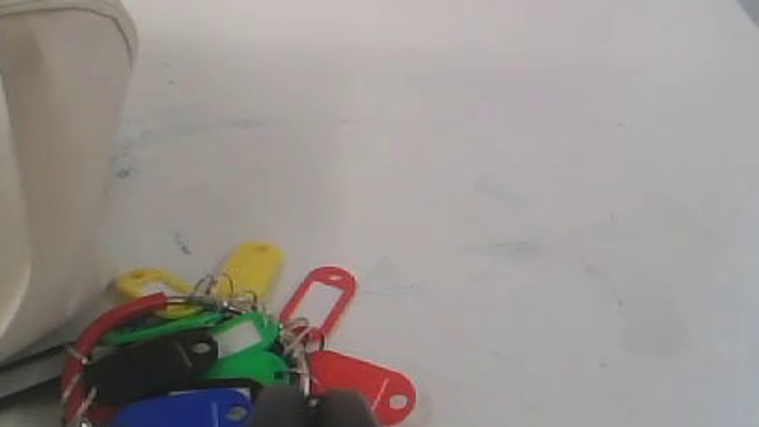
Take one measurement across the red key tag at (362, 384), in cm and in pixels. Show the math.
Actual size ≈ 4.6 cm
Opposite edges: (308, 357), (413, 409)
Size in the image = √((413 − 308)² + (409 − 357)²) = 117 px
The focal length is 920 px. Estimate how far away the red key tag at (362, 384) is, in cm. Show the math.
Distance = focal length × actual size ÷ size in the image = 920 × 4.6 ÷ 117 = 36.2 cm
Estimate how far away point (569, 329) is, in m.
0.391
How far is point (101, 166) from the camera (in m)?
0.340
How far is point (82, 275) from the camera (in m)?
0.352
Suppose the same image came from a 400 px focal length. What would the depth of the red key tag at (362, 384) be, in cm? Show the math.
Distance = focal length × actual size ÷ size in the image = 400 × 4.6 ÷ 117 = 15.7 cm
